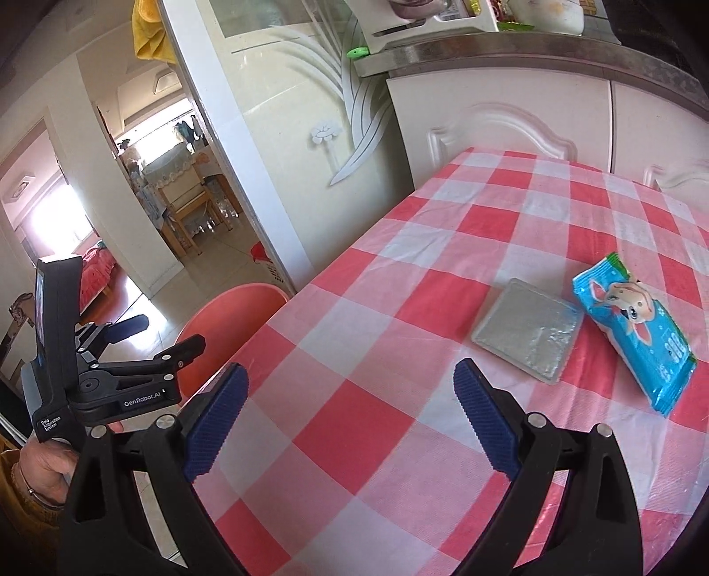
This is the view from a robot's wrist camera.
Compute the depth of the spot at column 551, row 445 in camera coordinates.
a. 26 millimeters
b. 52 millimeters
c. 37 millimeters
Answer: b
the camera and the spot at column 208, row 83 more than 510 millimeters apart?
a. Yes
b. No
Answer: b
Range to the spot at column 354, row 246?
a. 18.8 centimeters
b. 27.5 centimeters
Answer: b
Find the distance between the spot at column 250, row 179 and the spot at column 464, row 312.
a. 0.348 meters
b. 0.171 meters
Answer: a
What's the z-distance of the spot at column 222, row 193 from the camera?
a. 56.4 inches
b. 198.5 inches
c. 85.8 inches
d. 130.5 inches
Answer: c
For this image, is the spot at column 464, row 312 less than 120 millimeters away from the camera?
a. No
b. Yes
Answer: a
